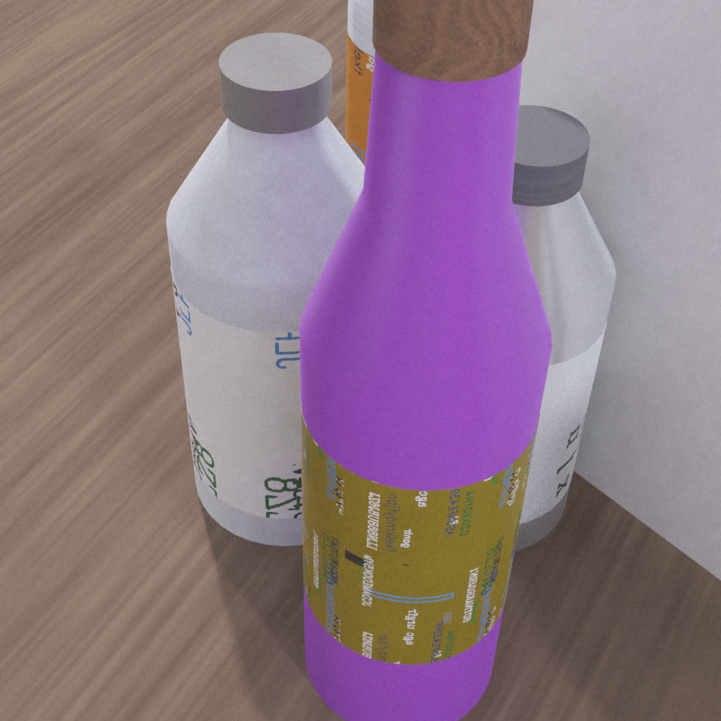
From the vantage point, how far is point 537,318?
268mm

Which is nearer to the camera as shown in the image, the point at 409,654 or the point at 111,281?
the point at 409,654

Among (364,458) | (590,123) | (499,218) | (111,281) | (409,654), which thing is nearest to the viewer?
(499,218)

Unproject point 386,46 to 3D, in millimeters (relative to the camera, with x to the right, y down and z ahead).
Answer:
(5, -58, 221)

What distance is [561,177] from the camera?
0.317 meters

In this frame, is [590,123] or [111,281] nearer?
[590,123]

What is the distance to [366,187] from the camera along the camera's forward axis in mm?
249

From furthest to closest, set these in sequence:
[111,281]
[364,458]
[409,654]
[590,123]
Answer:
1. [111,281]
2. [590,123]
3. [409,654]
4. [364,458]

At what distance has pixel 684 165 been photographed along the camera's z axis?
0.330 m

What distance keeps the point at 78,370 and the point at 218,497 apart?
0.099 meters

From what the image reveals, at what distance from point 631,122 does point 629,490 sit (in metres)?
0.138

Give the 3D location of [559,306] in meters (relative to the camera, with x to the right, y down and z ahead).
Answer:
(0.056, -0.015, 0.334)

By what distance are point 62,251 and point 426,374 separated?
0.994 feet

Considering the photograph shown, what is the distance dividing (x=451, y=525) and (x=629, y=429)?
0.133 meters

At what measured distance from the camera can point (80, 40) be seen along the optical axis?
0.649 meters

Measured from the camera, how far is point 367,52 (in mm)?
445

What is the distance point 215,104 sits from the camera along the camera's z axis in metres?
0.605

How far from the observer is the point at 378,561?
0.298 meters

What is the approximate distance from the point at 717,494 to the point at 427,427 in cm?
15.9

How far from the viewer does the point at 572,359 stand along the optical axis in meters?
0.348

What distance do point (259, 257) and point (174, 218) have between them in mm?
33

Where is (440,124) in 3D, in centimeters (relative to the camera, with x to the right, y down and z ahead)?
(1.5, -4.5, 22.6)
